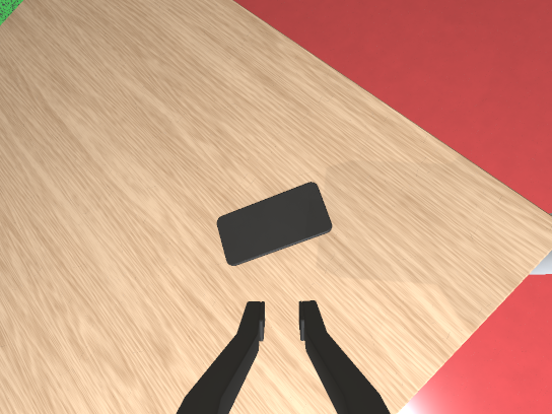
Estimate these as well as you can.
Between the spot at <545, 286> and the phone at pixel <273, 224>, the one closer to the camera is the phone at pixel <273, 224>.
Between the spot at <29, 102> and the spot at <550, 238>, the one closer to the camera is the spot at <550, 238>.
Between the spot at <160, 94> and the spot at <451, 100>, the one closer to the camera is the spot at <160, 94>.
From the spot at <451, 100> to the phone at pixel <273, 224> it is 1211 mm.
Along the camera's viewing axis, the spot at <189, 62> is 475 mm out.
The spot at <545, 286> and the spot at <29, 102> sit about 1512 mm from each other.
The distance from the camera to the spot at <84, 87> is 518 mm.
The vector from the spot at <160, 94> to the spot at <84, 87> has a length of 153 mm.
